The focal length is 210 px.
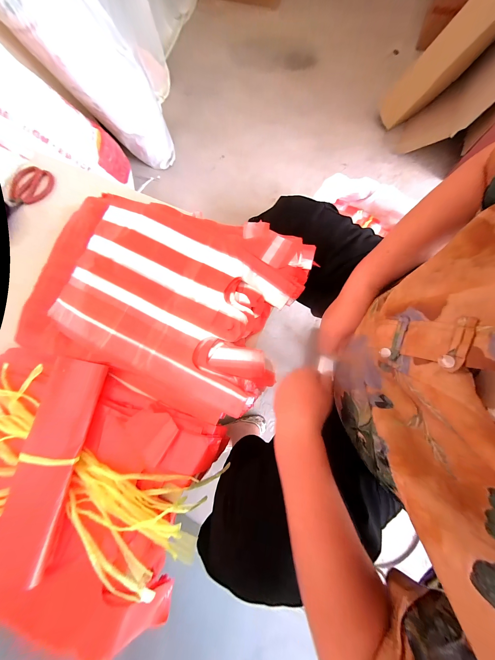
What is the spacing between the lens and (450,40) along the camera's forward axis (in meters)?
0.81

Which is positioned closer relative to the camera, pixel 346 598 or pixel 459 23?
pixel 346 598

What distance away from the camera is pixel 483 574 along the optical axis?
4.76 inches

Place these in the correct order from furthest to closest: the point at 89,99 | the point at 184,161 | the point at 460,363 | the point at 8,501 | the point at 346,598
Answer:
1. the point at 184,161
2. the point at 89,99
3. the point at 8,501
4. the point at 346,598
5. the point at 460,363

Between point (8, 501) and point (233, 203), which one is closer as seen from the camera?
point (8, 501)

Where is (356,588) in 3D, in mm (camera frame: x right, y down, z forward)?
(105, 249, 205)

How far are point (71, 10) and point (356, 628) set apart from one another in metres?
1.46

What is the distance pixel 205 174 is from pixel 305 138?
1.880 ft

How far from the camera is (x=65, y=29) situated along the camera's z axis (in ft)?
2.17

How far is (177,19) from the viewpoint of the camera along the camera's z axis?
133.1 cm

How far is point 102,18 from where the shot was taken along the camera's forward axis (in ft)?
2.28

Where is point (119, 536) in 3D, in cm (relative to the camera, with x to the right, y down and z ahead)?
(-21.1, 34.0, 35.1)

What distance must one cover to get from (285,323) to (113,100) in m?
1.11

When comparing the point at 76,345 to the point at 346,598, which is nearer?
the point at 346,598

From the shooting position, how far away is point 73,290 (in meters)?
0.43

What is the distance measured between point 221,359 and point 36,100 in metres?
0.99

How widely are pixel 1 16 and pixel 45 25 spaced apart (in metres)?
0.11

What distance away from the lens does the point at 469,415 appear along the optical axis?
0.15 m

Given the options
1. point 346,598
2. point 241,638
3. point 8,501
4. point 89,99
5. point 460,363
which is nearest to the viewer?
point 460,363

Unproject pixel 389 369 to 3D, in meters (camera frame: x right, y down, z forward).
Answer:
(0.146, 0.041, 0.220)

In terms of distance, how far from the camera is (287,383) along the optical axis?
32.7 centimetres

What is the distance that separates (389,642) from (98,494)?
422mm

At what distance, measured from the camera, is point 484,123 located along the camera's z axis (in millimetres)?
804
